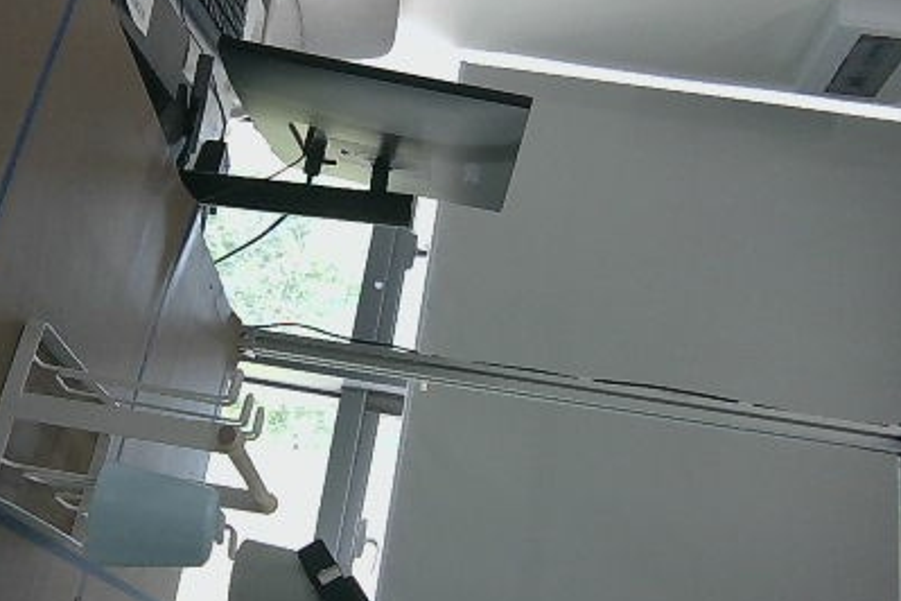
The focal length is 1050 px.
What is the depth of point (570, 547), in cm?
246.1
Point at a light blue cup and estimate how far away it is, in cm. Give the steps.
Pixel: (152, 520)
Opposite edges: (89, 507), (216, 540)
Span in the image = √((216 − 89)² + (540 − 507)²) = 131 px
Actual span ≈ 9.5 cm
Depth = focal length × actual span ÷ span in the image = 1050 × 9.5 ÷ 131 = 76.1 cm
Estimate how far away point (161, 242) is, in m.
1.068
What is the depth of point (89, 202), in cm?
86.0
